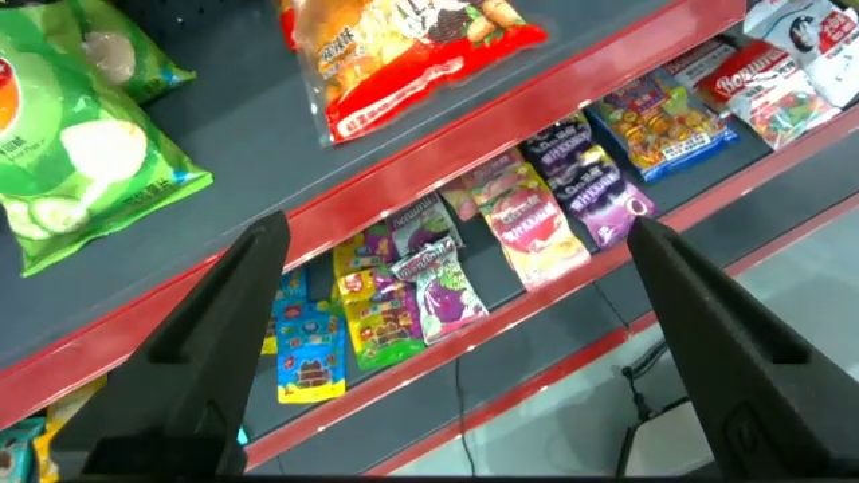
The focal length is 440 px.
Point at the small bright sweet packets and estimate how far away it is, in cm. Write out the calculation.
Position in the image: (443, 269)
Opposite edges: (420, 252), (457, 328)
Size in the image = √((457 − 420)² + (328 − 252)²) = 85 px
True size ≈ 13.4 cm
Depth = focal length × true size / size in the image = 440 × 13.4 / 85 = 69.4 cm
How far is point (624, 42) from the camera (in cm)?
32.5
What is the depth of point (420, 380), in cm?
103.1
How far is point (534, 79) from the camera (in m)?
0.322
